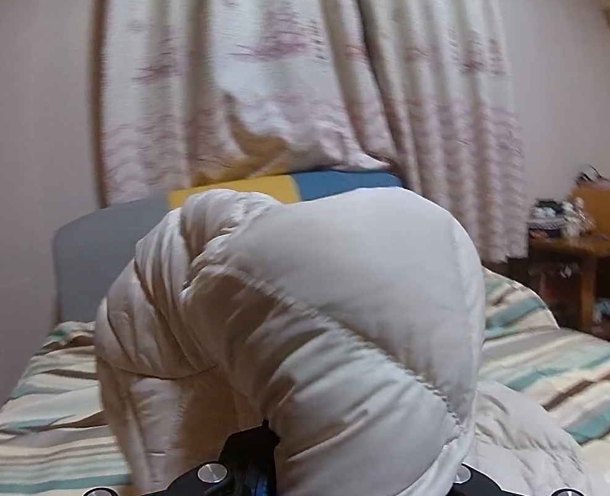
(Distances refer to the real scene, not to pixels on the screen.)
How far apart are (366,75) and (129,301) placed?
1.340 metres

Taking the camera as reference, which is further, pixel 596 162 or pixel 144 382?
pixel 596 162

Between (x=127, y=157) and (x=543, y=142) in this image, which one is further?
(x=543, y=142)

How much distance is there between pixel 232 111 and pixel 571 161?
192.0 cm

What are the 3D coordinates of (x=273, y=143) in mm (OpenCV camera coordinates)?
(-101, -331, 1183)

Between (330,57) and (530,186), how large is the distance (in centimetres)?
125.5

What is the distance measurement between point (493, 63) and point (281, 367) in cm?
177.3

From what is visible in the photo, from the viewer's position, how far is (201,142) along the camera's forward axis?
118.5 centimetres

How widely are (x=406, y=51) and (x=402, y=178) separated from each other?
0.501 metres

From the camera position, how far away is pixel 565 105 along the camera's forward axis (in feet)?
5.902

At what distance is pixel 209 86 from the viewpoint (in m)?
1.122

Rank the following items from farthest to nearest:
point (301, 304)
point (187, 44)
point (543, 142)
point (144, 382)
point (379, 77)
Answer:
point (543, 142), point (379, 77), point (187, 44), point (144, 382), point (301, 304)

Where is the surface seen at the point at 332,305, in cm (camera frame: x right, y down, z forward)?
(0.5, 1.1, 7.6)

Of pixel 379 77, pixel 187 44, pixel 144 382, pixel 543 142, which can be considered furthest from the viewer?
pixel 543 142

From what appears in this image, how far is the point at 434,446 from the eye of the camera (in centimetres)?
6.6

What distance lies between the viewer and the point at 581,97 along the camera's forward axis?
1.841 m

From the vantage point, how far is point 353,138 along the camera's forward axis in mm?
1313

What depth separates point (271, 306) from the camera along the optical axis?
0.257 feet

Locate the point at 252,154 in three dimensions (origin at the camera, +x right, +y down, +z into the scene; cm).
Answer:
(-17.0, -30.4, 121.5)

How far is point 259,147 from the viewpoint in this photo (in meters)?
1.196

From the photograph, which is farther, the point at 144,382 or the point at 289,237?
the point at 144,382

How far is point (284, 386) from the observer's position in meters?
0.074

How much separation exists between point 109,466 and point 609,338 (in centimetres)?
181.7
